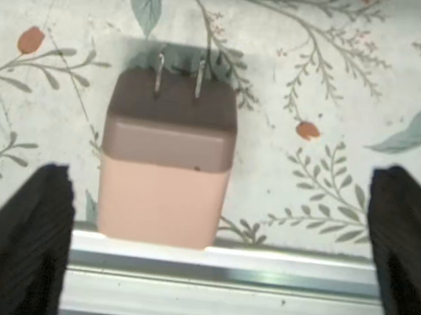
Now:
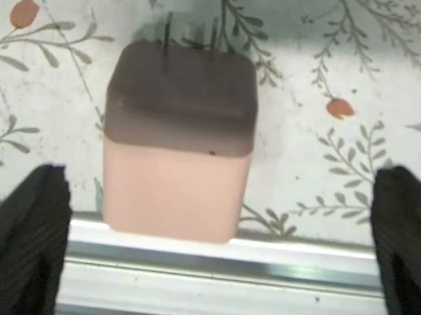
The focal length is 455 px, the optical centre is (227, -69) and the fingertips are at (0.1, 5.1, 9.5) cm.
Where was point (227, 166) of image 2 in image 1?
[209, 180]
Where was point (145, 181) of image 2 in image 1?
[136, 192]
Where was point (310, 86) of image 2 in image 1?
[282, 110]
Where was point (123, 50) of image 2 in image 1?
[119, 75]
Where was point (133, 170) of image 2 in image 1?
[126, 182]
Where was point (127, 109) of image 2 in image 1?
[123, 128]
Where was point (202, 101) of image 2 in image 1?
[189, 122]
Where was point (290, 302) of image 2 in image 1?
[259, 305]
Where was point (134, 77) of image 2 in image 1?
[129, 100]
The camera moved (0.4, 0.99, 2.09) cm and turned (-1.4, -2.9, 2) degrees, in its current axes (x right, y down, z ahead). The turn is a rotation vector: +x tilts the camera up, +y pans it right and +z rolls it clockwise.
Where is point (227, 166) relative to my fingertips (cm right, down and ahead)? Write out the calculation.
Same point in image 1: (209, 180)
Lens distortion: small, but non-square pixels can throw off triangulation
Estimated depth ~ 12.2 cm
Right of the camera ~ 0.0 cm
Down from the camera ~ 5.9 cm
Offset = (right, down, depth) - fingertips = (0.0, 5.9, 12.2) - (0.1, 5.1, 9.5) = (-0.1, 0.8, 2.7) cm
Between the fingers? no
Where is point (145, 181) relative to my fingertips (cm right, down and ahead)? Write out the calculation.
Same point in image 1: (136, 192)
Lens distortion: small
Corrected for the turn = (136, 192) rotated by (1.4, 2.9, -2) degrees = (170, 178)
Disparity in x = 170 - 145 = 25 px
Pixels from centre = 170 - 227 = -57 px
Depth = (focal length * move right - pixels from centre * move ahead) / disparity = (455 * 0.4 - (-57) * 2.09) / 25 = (182 - (-119.13)) / 25 = 301.13 / 25 = 12.0 cm
Right of the camera ~ -2.2 cm
Down from the camera ~ 6.1 cm
Offset = (right, down, depth) - fingertips = (-2.2, 6.1, 12.0) - (0.1, 5.1, 9.5) = (-2.3, 1.0, 2.5) cm
Between the fingers? no
